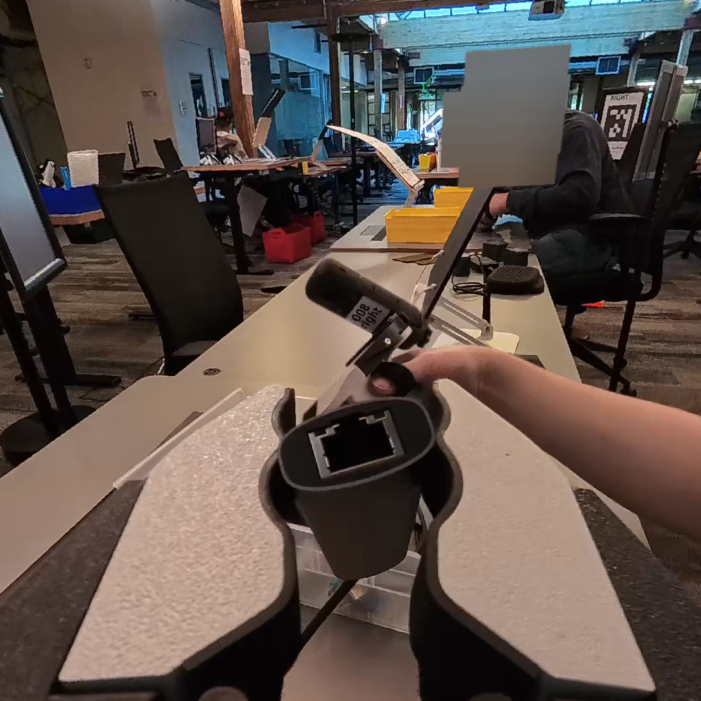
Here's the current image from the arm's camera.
Please report the distance between the lens and the spot at pixel (598, 437). (Unit: mm) Leave out the unit. -> 413
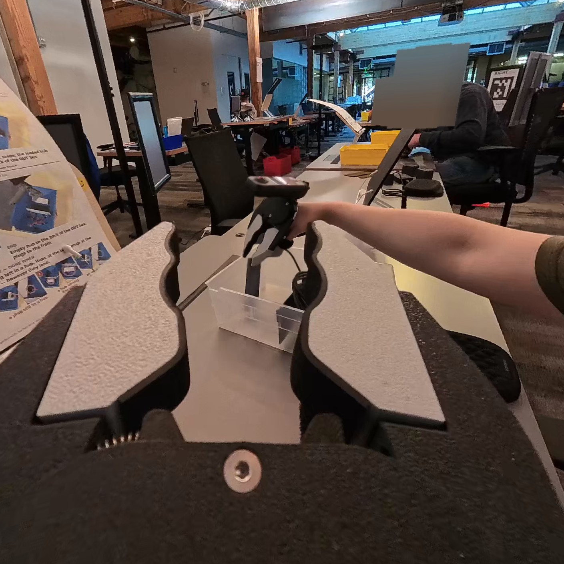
Please report the distance between the lens and the spot at pixel (102, 278). (Unit: mm) Leave out the unit. -> 88
